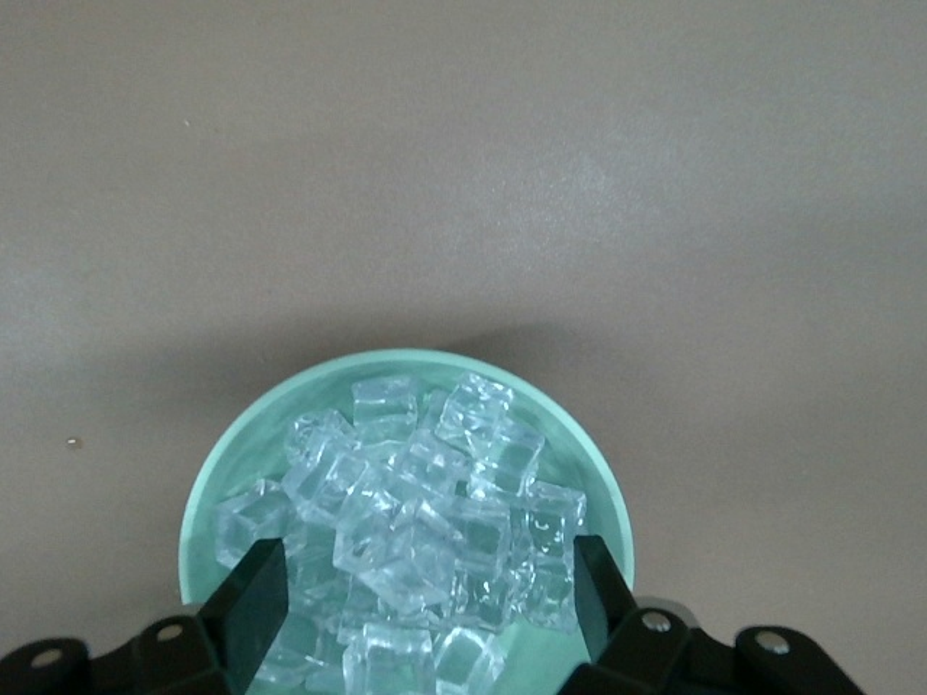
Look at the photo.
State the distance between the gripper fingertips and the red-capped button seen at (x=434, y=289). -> This photo doesn't show any red-capped button.
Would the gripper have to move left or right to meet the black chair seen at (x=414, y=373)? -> I can't spot any black chair.
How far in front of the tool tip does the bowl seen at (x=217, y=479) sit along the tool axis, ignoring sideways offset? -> 0.2 inches.
